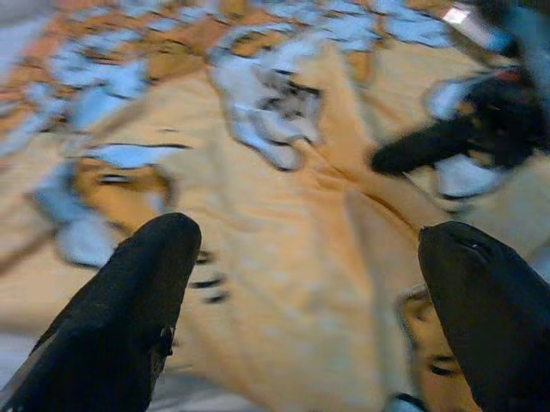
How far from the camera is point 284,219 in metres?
0.336

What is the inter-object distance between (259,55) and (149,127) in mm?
253

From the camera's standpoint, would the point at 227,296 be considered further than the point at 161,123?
No

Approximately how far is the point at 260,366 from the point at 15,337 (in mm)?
227

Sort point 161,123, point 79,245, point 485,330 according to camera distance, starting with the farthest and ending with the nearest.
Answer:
point 161,123 → point 79,245 → point 485,330

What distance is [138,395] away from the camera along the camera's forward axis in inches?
2.64

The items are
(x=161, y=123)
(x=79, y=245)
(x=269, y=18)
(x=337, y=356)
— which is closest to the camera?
(x=337, y=356)

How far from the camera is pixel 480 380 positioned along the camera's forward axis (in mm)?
73

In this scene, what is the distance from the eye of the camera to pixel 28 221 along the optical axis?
0.342 metres

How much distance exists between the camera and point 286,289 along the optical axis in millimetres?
296

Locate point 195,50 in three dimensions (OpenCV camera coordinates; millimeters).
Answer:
(-156, -292, 650)

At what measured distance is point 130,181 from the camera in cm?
33.7

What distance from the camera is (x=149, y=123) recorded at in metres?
0.452

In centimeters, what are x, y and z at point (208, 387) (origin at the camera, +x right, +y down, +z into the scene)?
(-6.1, 15.3, 29.9)

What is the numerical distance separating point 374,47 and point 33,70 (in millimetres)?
684

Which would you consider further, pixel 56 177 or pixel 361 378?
pixel 56 177

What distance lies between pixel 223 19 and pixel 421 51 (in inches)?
17.11

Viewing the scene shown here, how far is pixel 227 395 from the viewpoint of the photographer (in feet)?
0.991

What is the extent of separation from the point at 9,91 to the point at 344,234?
71.5 centimetres

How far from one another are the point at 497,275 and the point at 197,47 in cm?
69.6

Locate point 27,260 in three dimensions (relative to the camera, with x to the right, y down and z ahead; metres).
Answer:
(-0.239, 0.050, 0.331)

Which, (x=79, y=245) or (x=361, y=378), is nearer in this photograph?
(x=361, y=378)

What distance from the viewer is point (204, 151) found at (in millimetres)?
396
